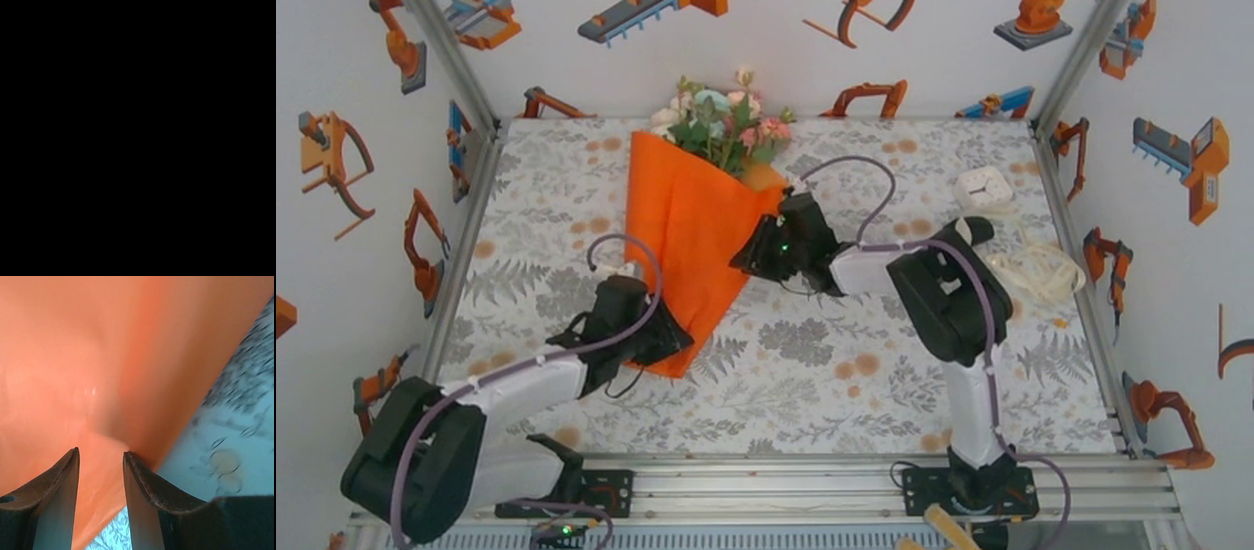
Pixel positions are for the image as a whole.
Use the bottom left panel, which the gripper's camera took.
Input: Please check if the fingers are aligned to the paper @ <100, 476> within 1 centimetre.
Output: no
